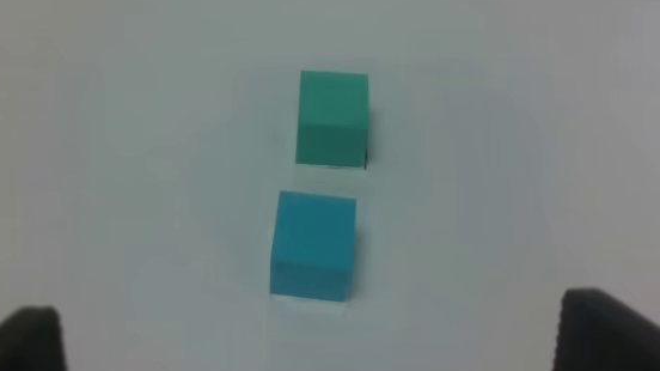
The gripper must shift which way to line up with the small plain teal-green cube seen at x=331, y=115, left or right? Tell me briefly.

Right, that's it.

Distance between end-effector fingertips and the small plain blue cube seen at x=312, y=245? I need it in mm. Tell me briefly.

That's about 239 mm.

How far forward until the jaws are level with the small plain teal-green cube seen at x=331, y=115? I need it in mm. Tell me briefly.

It's 285 mm.

